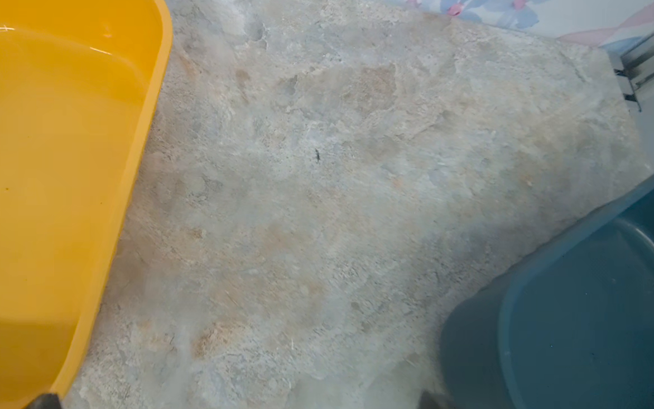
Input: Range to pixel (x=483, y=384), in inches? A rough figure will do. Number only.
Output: 8
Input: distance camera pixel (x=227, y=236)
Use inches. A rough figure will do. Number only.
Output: 9
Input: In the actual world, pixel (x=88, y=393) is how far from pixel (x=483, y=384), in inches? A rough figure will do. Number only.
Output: 8
